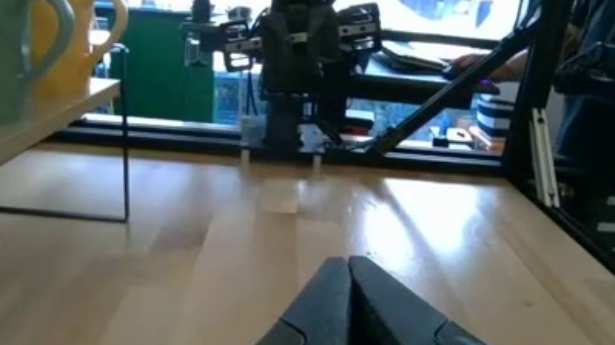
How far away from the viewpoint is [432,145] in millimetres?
861

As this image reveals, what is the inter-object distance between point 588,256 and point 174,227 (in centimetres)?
45.6

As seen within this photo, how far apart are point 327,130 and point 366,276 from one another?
70.4 cm

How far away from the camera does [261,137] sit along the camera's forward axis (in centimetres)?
77.0

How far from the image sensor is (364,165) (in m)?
0.779

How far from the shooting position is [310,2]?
0.576 m

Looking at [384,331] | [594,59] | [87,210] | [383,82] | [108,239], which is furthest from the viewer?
[383,82]

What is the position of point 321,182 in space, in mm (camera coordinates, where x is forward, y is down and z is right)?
(694, 14, 19)

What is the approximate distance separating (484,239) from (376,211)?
12.9cm

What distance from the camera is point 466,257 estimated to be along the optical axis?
523mm

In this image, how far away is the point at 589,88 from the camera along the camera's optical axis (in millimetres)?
769

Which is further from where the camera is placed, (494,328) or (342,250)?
(342,250)

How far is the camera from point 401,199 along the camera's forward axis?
2.185 ft

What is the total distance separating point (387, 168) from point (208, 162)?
27.5cm

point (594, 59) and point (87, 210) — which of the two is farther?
point (594, 59)

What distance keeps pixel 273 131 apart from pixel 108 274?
0.381 m

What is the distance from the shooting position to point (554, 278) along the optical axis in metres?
0.499

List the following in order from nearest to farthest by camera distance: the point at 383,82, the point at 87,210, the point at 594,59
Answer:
the point at 87,210 < the point at 594,59 < the point at 383,82

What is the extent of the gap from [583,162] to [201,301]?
0.697 m

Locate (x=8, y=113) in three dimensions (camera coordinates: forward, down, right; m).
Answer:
(0.303, -0.037, -0.185)

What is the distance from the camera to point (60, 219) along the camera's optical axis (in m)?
0.512

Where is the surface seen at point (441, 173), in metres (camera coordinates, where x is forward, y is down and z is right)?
(0.787, 0.002, 0.209)

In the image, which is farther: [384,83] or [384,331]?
[384,83]
